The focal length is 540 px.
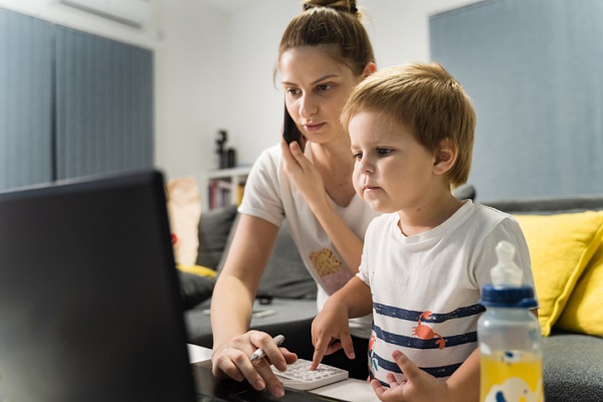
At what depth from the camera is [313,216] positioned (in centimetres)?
127

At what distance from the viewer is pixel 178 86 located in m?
4.23

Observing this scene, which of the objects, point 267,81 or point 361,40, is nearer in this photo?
point 361,40

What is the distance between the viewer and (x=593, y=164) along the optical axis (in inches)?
96.7

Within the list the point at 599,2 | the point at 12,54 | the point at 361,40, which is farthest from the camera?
the point at 12,54

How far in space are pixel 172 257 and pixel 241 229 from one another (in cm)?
85

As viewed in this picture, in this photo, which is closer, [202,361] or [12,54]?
[202,361]

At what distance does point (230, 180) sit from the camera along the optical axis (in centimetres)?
416

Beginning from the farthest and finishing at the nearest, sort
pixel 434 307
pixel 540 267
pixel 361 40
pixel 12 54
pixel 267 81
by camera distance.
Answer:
pixel 267 81 → pixel 12 54 → pixel 540 267 → pixel 361 40 → pixel 434 307

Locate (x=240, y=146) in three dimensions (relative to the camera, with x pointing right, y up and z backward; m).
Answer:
(-0.48, 0.43, -4.32)

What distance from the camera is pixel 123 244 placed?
41cm

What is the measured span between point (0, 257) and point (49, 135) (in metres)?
3.29

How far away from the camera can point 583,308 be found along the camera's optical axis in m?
1.55

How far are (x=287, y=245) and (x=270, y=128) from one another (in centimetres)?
175

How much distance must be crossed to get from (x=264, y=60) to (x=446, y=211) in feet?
11.6

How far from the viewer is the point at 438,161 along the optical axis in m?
0.85

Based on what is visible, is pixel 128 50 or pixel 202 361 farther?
pixel 128 50

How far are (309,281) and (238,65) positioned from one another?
255cm

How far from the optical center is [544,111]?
2.60m

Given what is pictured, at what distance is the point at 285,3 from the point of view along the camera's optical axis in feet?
13.1

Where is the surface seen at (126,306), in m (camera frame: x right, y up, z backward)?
(-0.13, -0.08, -0.41)

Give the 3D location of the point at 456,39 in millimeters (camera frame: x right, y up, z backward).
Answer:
(829, 861, -2906)

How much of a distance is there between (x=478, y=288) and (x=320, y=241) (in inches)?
21.4
